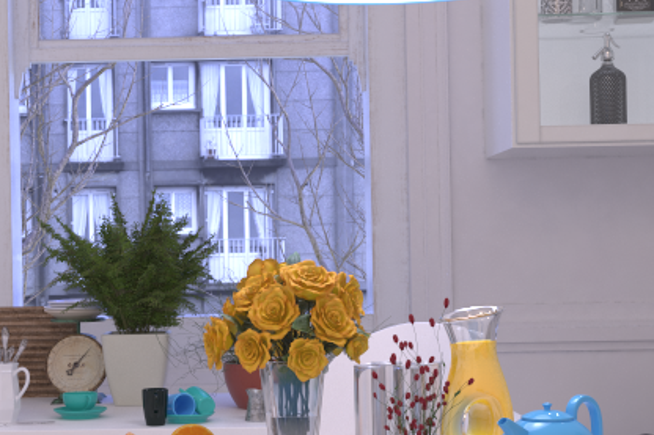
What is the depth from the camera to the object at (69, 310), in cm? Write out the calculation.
Edge pixels: (45, 313), (103, 311)
Actual size across the line of sight ≈ 14.6 cm
Size in pixels = sqrt((103 - 45)^2 + (313 - 311)^2) = 58 px
Focal length ≈ 1390 px
Depth = focal length * actual size / size in pixels = 1390 * 14.6 / 58 = 349.9 cm
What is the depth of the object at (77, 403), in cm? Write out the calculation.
Edge pixels: (54, 409), (106, 406)
Actual size across the line of sight ≈ 11.7 cm
Size in pixels = sqrt((106 - 54)^2 + (409 - 406)^2) = 52 px
Depth = focal length * actual size / size in pixels = 1390 * 11.7 / 52 = 312.7 cm
